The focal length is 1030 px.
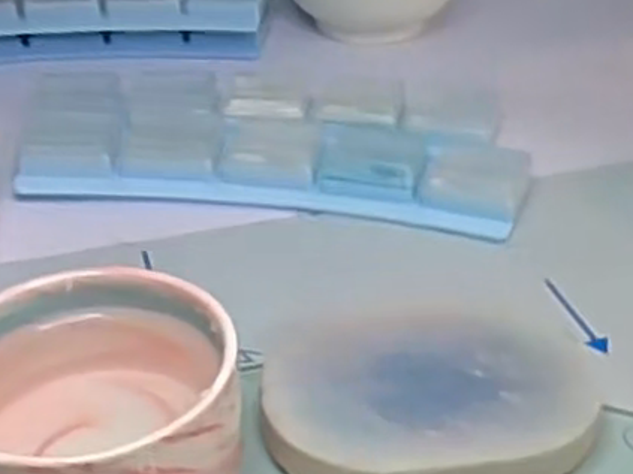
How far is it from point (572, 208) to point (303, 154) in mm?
125

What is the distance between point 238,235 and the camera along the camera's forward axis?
0.445m

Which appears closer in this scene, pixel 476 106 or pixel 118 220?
pixel 118 220

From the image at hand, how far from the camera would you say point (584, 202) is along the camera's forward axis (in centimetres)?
46.3

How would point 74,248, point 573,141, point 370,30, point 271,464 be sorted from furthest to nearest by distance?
point 370,30 → point 573,141 → point 74,248 → point 271,464

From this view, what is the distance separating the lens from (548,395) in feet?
1.075

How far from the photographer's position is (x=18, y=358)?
30.9 cm

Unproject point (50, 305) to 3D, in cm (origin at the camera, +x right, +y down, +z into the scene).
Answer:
(-7.9, 2.0, 31.2)

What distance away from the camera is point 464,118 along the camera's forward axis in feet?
1.691

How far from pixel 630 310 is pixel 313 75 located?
0.234 meters

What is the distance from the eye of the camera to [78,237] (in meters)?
0.446

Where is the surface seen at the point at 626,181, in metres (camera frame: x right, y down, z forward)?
(0.146, -0.026, 0.480)

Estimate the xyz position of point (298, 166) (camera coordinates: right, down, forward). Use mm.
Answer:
(-8, -32, 471)

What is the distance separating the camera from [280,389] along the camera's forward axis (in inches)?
13.10

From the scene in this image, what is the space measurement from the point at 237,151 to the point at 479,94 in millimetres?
140

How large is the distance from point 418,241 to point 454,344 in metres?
0.089

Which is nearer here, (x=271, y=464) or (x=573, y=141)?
(x=271, y=464)

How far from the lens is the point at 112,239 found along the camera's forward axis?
44.5 cm

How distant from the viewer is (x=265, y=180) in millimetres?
466

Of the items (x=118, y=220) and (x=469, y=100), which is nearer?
(x=118, y=220)

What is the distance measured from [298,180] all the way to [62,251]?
106 millimetres

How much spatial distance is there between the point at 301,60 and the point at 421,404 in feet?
0.983

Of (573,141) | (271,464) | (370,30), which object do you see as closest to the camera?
(271,464)
